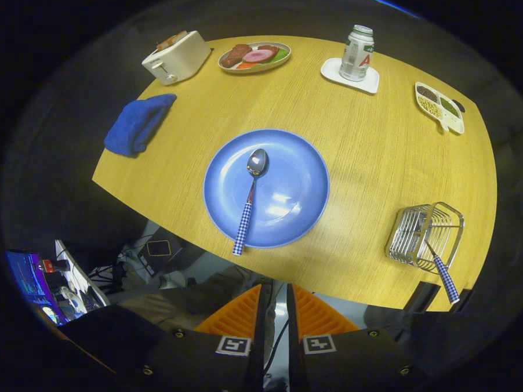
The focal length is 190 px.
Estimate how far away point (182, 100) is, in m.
0.354
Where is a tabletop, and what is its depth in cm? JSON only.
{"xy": [378, 153], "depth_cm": 29.5}
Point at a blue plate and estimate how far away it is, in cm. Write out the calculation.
Position in the image: (297, 171)
Edges: (203, 188), (329, 188)
Span in the image = 329 - 203 = 126 px
Actual span ≈ 19.9 cm
Distance = focal length * actual span / span in the image = 190 * 19.9 / 126 = 30.0 cm
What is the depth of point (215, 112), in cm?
33.8
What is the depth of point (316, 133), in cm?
31.1
